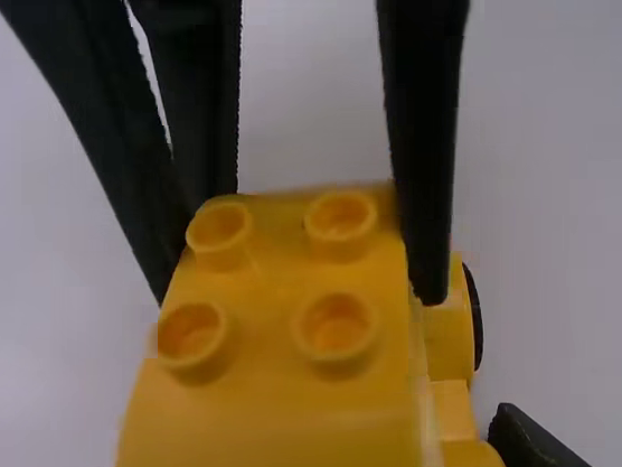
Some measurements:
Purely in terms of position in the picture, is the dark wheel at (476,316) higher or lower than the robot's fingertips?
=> higher
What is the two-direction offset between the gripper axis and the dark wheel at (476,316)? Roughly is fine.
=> right by 3 cm, then up by 2 cm
